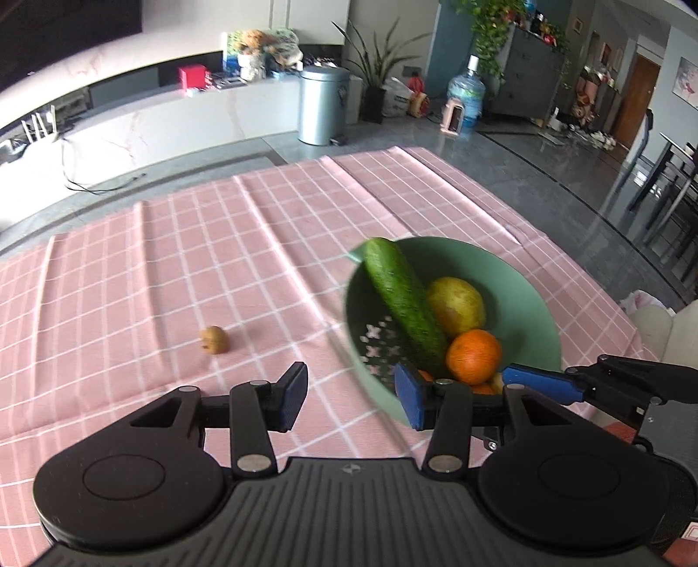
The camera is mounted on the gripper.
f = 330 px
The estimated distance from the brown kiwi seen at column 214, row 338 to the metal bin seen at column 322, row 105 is 144.5 cm.
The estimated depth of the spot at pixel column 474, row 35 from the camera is 191.3 cm.
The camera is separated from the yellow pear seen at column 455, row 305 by 28.9 cm.
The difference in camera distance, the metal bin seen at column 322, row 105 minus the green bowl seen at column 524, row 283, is 108.8 cm.
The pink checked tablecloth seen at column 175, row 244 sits 38.1 cm from the camera.
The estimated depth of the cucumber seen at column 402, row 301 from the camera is 26.2 cm.
